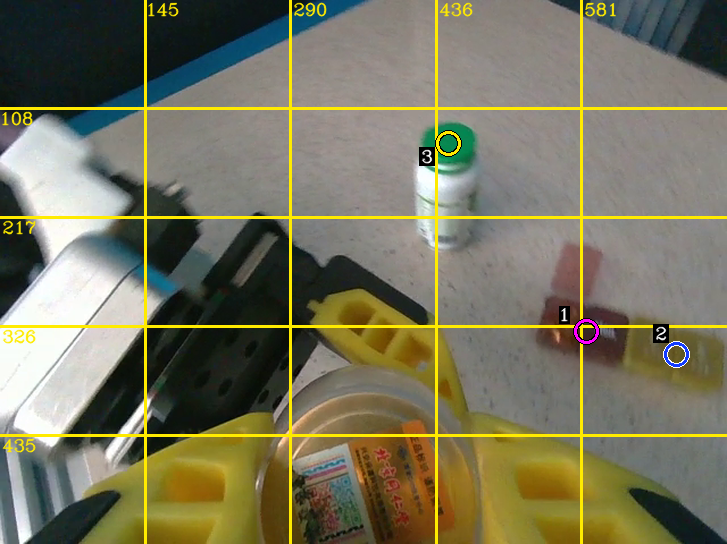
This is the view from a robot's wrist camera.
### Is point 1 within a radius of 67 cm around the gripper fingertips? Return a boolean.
true

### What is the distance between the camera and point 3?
31.6 cm

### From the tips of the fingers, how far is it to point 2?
29.4 cm

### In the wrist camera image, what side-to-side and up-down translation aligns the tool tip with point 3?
right by 5.7 cm / up by 1.8 cm

